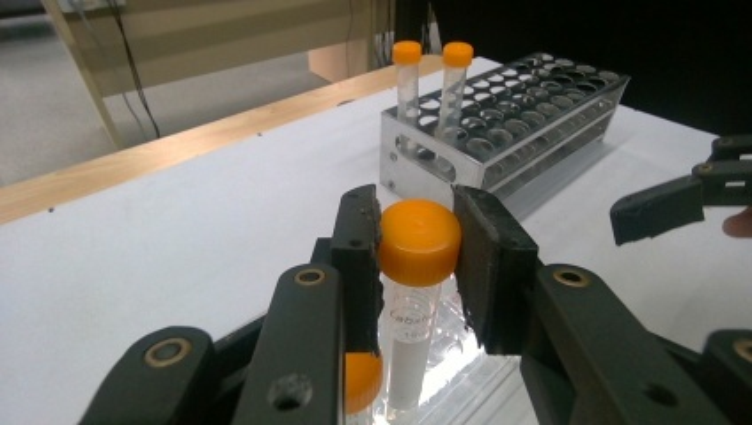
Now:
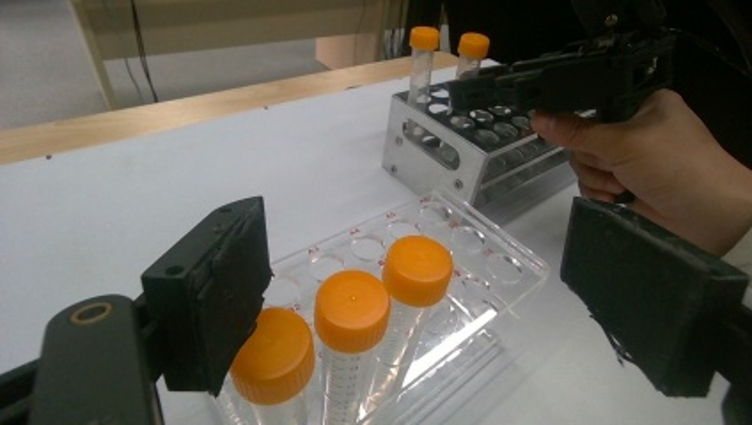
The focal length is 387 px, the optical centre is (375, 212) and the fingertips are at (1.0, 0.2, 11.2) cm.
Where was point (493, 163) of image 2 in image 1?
[490, 171]
